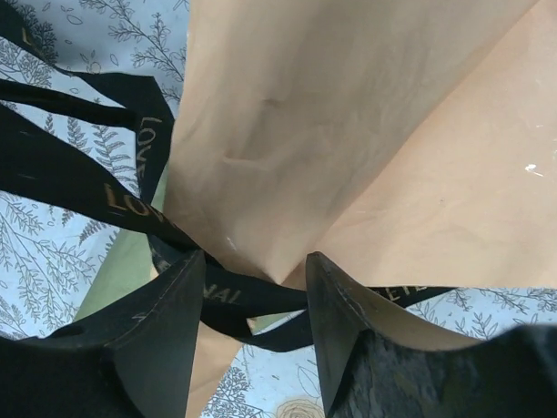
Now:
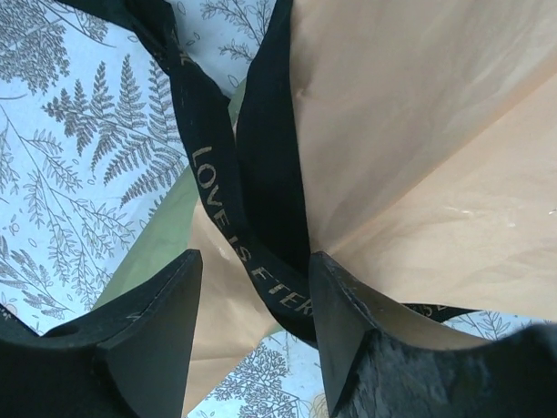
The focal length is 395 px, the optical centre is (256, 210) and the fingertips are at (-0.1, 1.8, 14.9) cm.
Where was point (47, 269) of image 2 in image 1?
[19, 307]
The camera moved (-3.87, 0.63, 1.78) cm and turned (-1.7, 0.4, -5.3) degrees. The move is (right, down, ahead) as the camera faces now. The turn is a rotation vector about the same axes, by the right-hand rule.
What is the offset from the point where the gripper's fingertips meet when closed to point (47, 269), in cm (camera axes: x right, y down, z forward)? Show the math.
Same point in image 1: (19, 307)
Lens distortion: small
Corrected for the turn = (19, 307) rotated by (1.7, -0.4, 5.3) degrees = (9, 273)
Shift in x = 9 - 47 = -38 px
Pixels from centre = 9 - 256 = -247 px
Depth = (focal length * move right - pixels from centre * move ahead) / shift = (395 * (-3.87) - (-247) * 1.78) / (-38) = (-1528.65 - (-439.66)) / (-38) = -1088.99 / (-38) = 28.7 cm
Right of the camera = (x - centre x) * depth / focal length = (47 - 256) * 28.7 / 395 = -15.2 cm
Down from the camera = (y - centre y) * depth / focal length = (269 - 210) * 28.7 / 395 = 4.3 cm
From the fingertips = (right, down, depth) - fingertips = (-15.2, 4.3, 28.7) - (-0.1, 1.8, 14.9) = (-15.1, 2.5, 13.8) cm
Would closing now pinch that exact spot? no
